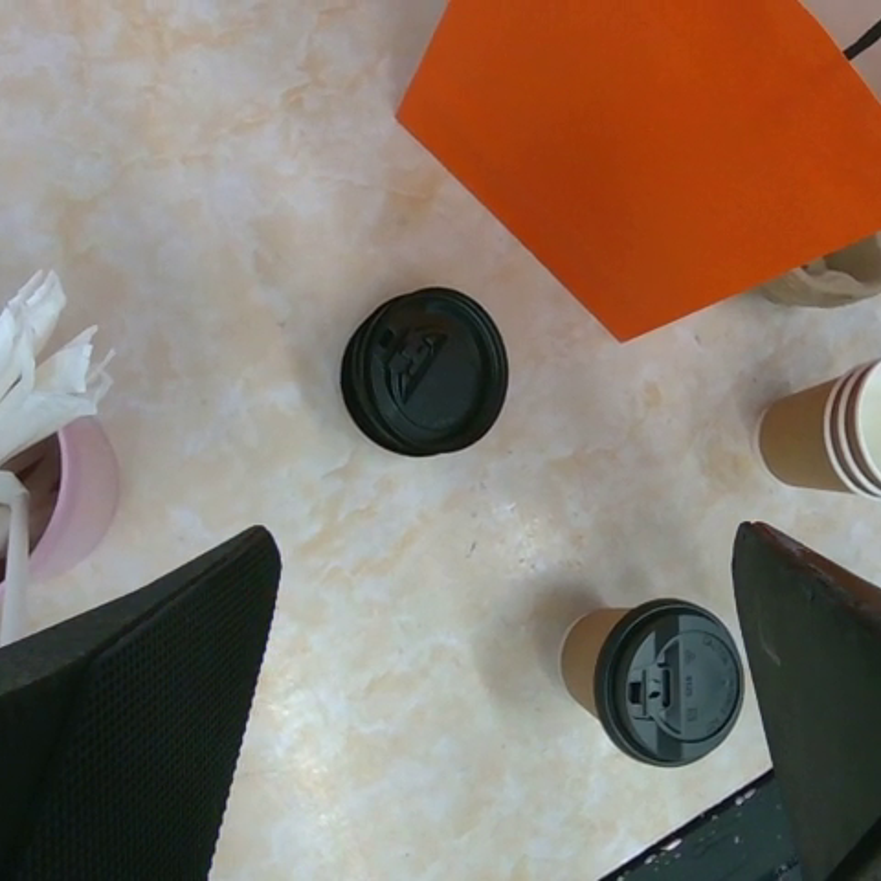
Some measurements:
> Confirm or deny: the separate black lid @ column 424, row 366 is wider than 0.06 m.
yes
